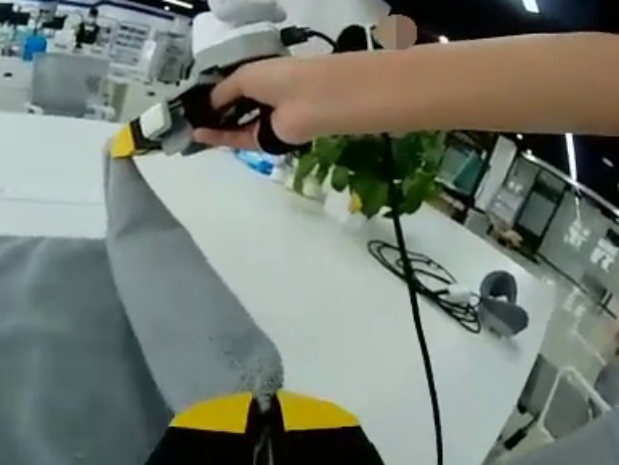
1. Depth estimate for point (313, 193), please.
The distance from the camera to point (313, 193) comes out to 93 cm.
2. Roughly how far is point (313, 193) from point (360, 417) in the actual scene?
The estimated distance from point (360, 417) to point (313, 193) is 70 cm.
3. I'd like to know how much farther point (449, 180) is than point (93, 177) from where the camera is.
The offset in depth of point (449, 180) relative to point (93, 177) is 136 cm.
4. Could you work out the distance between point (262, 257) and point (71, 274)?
The segment joining point (262, 257) and point (71, 274) has a length of 29 cm.
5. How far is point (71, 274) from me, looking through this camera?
In this image, the depth of point (71, 274) is roughly 30 cm.
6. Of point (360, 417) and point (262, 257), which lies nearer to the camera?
Between point (360, 417) and point (262, 257), the one closer to the camera is point (360, 417).
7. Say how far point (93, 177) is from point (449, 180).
A string stretched from point (93, 177) to point (449, 180) would measure 185 cm.
